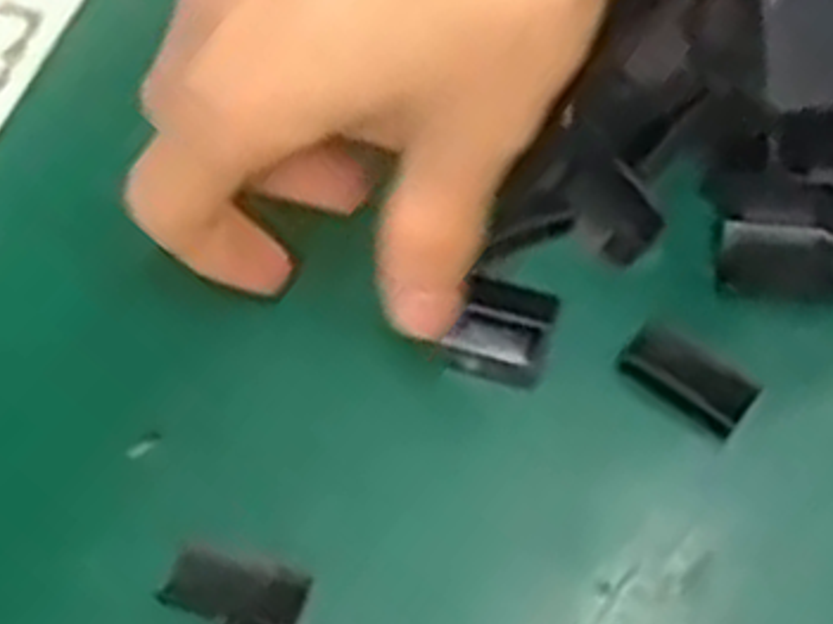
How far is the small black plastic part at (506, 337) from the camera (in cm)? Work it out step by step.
Edge pixels: (440, 340), (540, 371)
Real size ≈ 2.5 cm
Apparent size = sqrt((540 - 440)^2 + (371 - 340)^2) = 105 px
Focal length ≈ 1650 px
Distance = focal length * real size / apparent size = 1650 * 2.5 / 105 = 39.3 cm
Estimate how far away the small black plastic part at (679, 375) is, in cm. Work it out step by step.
Edge pixels: (630, 339), (746, 415)
Real size ≈ 3.3 cm
Apparent size = sqrt((746 - 630)^2 + (415 - 339)^2) = 139 px
Distance = focal length * real size / apparent size = 1650 * 3.3 / 139 = 39.2 cm
